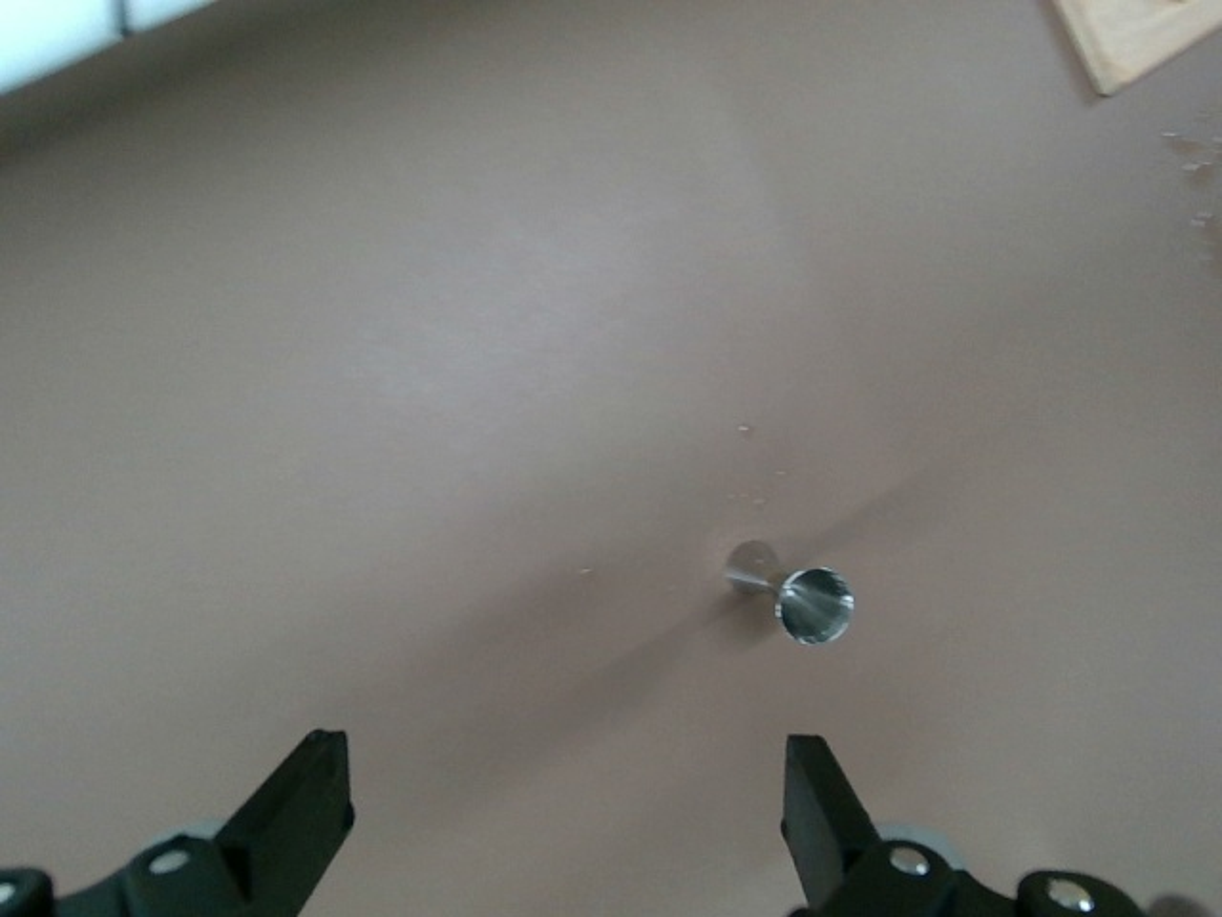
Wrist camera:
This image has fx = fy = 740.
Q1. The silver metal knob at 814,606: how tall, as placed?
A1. approx. 10.0 cm

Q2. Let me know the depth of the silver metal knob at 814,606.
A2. approx. 46.6 cm

